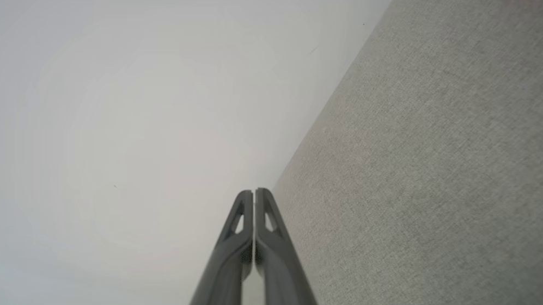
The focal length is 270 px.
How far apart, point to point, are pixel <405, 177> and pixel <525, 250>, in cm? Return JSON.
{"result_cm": 8.4}
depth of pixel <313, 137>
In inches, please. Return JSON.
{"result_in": 14.8}
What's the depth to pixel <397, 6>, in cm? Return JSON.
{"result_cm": 30.3}
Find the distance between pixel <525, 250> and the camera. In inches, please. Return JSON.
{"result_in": 5.2}
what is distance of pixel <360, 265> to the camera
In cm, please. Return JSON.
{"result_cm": 22.0}
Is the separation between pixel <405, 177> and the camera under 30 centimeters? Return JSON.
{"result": true}
